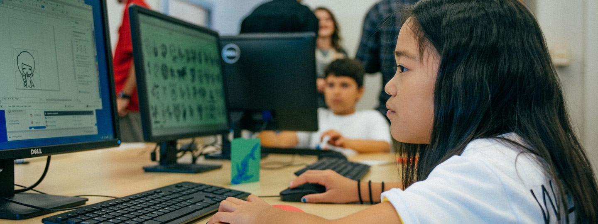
Tell me the distance from the viewpoint to the dell monitor at column 177, row 84. In meters, please. No need to be exact. Answer in a sentence.
Answer: Looking through the camera, the dell monitor at column 177, row 84 is about 1.4 m away.
Tell me the distance from the viewpoint to the computer mouse. In meters, please. No need to be exact. Answer in a sentence.
Answer: Looking through the camera, the computer mouse is about 1.0 m away.
Tell me the distance from the viewpoint to the black power cord at column 38, row 180. In meters, please. No need to be exact. Answer in a sentence.
Answer: Looking through the camera, the black power cord at column 38, row 180 is about 1.0 m away.
Tell me the distance from the viewpoint to point column 449, row 185. In meters, please. No need to be exact. Answer in a sentence.
Answer: Looking through the camera, point column 449, row 185 is about 0.7 m away.
Tell me the distance from the viewpoint to point column 160, row 61. In meters, please. No need to be exact. Answer in a sentence.
Answer: Looking through the camera, point column 160, row 61 is about 1.3 m away.
